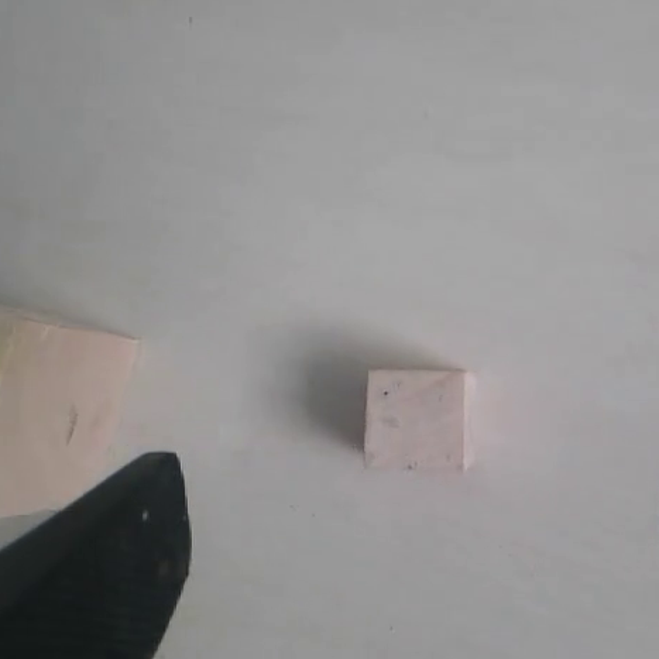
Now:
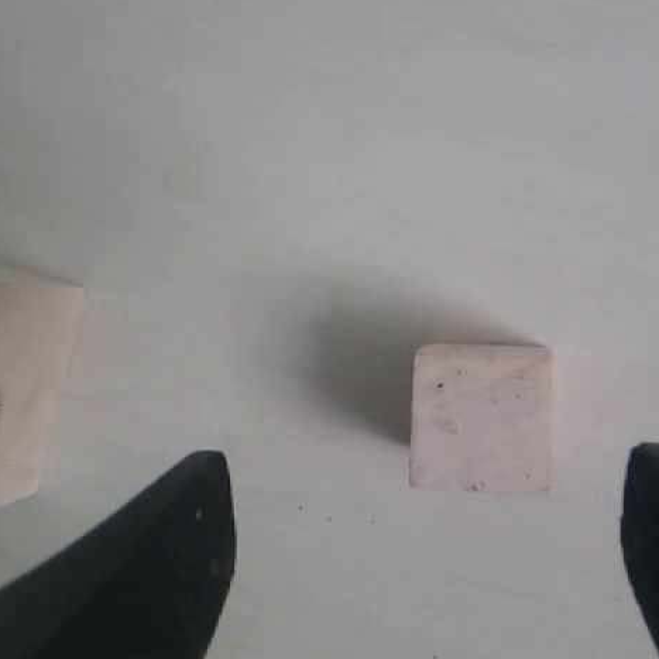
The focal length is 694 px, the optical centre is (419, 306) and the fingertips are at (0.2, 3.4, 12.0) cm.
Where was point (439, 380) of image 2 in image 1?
[385, 389]
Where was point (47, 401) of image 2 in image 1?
[109, 422]
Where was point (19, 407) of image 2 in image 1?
[87, 424]
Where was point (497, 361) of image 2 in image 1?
[427, 375]
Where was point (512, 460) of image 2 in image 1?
[437, 445]
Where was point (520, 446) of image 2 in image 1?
[442, 435]
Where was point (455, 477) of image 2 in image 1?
[396, 459]
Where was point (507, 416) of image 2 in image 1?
[433, 413]
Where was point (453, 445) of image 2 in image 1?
[395, 435]
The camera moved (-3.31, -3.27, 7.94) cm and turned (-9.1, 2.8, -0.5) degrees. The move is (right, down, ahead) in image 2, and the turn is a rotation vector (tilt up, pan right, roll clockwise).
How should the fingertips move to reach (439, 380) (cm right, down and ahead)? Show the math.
In image 1: (385, 389)
Lens distortion: small
Corrected for the turn = (385, 389) rotated by (9.1, -2.8, 0.5) degrees = (351, 278)
Shift in y = 278 - 380 = -102 px
Pixels from centre = 278 - 306 = -28 px
Depth = (focal length × move down - pixels from centre × move ahead) / shift = (694 × (-3.27) - (-28) × 7.94) / (-102) = (-2269.38 - (-222.32)) / (-102) = -2047.06 / (-102) = 20.1 cm
Right of the camera = (x - centre x) × depth / focal length = (439 - 419) × 20.1 / 694 = 0.6 cm
Down from the camera = (y - centre y) × depth / focal length = (380 - 306) × 20.1 / 694 = 2.1 cm
Offset = (right, down, depth) - fingertips = (0.6, 2.1, 20.1) - (0.2, 3.4, 12.0) = (0.4, -1.3, 8.1) cm
Between the fingers? no
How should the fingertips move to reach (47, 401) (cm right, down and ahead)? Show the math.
In image 1: (109, 422)
Lens distortion: small
Corrected for the turn = (109, 422) rotated by (9.1, -2.8, 0.5) degrees = (71, 309)
Shift in y = 309 - 401 = -92 px
Pixels from centre = 309 - 306 = 3 px
Depth = (focal length × move down - pixels from centre × move ahead) / shift = (694 × (-3.27) - 3 × 7.94) / (-92) = (-2269.38 - 23.82) / (-92) = -2293.2 / (-92) = 24.9 cm
Right of the camera = (x - centre x) × depth / focal length = (47 - 419) × 24.9 / 694 = -13.3 cm
Down from the camera = (y - centre y) × depth / focal length = (401 - 306) × 24.9 / 694 = 3.4 cm
Offset = (right, down, depth) - fingertips = (-13.3, 3.4, 24.9) - (0.2, 3.4, 12.0) = (-13.5, 0.0, 12.9) cm
Between the fingers? no
